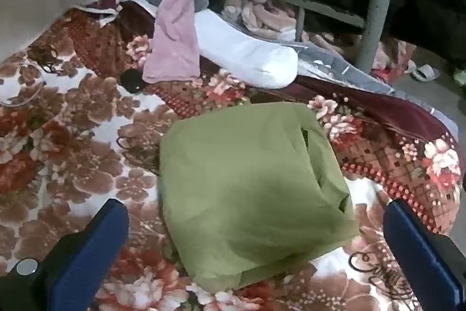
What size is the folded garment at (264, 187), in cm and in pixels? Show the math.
True size: about 33.7 cm
Opposite edges: (162, 218), (339, 165)
Size in the image = sqrt((339 - 162)^2 + (218 - 165)^2) = 185 px
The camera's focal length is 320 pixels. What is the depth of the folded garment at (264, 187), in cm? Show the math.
Distance from the camera = focal length * true size / size in the image = 320 * 33.7 / 185 = 58.3 cm
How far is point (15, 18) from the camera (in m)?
0.749
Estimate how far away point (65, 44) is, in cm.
87.0
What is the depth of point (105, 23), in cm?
95.2
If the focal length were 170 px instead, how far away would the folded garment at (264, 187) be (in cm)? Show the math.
Distance from the camera = focal length * true size / size in the image = 170 * 33.7 / 185 = 31.0 cm
